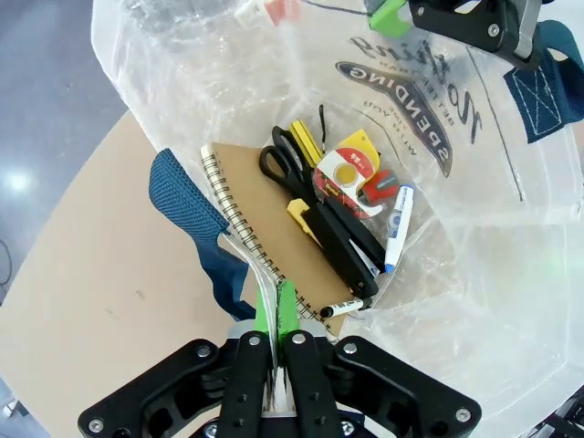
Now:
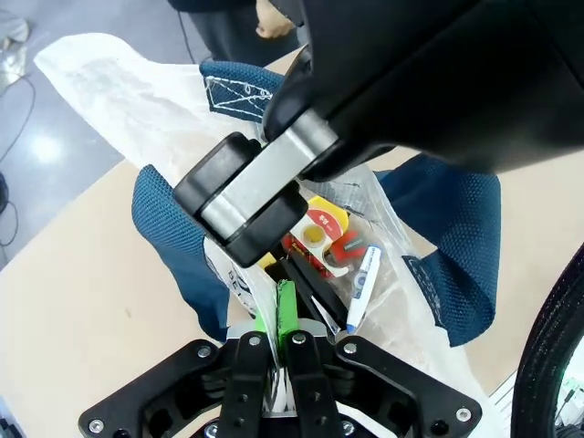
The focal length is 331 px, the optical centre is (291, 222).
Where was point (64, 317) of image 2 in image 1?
[79, 320]
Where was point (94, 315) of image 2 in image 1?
[108, 308]
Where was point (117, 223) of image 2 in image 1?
[108, 208]
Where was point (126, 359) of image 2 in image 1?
[151, 343]
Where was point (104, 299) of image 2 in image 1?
[114, 288]
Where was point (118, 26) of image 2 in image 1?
[58, 37]
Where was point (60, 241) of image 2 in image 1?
[56, 245]
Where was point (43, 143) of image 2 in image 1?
[14, 171]
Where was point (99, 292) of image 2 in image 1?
[107, 283]
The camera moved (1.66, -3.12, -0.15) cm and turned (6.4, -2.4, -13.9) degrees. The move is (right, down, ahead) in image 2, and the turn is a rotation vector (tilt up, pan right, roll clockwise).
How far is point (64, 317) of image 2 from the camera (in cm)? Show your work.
In image 1: (79, 320)
Lens distortion: too large to triangulate
Depth: about 39.9 cm
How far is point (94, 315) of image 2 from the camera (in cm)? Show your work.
In image 1: (108, 308)
Lens distortion: too large to triangulate
Depth: about 40.0 cm
